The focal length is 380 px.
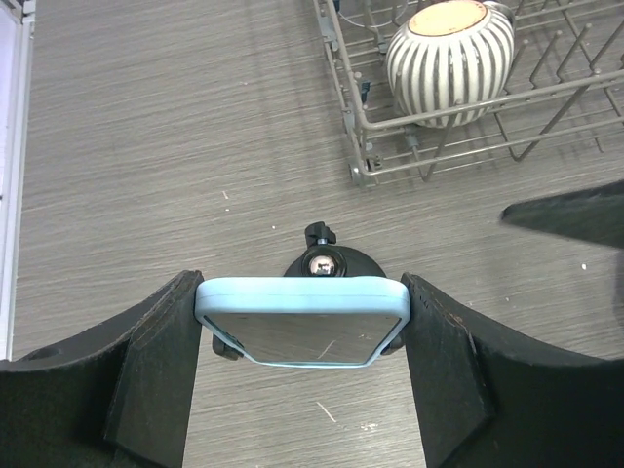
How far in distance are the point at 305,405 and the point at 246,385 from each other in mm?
59

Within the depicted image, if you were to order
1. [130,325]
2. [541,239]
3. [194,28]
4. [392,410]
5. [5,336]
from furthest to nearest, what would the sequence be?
[194,28] > [5,336] > [541,239] > [392,410] > [130,325]

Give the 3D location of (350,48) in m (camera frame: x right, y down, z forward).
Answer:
(0.043, -0.215, 0.435)

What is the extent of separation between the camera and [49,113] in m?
0.472

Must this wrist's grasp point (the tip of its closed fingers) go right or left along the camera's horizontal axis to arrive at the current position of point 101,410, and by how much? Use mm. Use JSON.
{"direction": "left", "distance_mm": 35}

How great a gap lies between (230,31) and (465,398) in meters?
0.511

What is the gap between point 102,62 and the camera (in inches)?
19.15

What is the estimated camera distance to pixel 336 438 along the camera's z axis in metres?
0.340

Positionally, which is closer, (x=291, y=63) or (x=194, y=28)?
(x=291, y=63)

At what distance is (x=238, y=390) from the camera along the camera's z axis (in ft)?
1.181

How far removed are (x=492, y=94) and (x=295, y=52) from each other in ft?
0.823

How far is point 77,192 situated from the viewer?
1.434 feet

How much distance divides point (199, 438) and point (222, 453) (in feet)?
0.086

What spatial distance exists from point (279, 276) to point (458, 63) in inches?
9.60

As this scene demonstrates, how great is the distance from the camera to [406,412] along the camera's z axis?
34.1cm

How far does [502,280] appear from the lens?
0.364 metres

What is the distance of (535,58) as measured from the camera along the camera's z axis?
1.391 ft

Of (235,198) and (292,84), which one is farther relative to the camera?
(292,84)

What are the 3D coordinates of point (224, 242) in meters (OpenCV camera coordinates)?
(-0.093, 0.007, 0.403)

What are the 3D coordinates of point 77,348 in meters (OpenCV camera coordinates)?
(-0.047, 0.023, 0.076)

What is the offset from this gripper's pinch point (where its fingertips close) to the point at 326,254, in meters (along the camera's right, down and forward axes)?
(0.010, -0.008, 0.058)

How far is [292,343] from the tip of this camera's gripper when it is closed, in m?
0.029

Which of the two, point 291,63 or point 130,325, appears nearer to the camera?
point 130,325

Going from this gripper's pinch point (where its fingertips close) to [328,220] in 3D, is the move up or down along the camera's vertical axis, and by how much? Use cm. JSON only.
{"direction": "up", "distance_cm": 3.4}

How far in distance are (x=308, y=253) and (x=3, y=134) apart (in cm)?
52.1

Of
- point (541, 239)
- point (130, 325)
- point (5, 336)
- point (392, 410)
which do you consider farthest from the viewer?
point (5, 336)

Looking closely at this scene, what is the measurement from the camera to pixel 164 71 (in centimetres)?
47.2
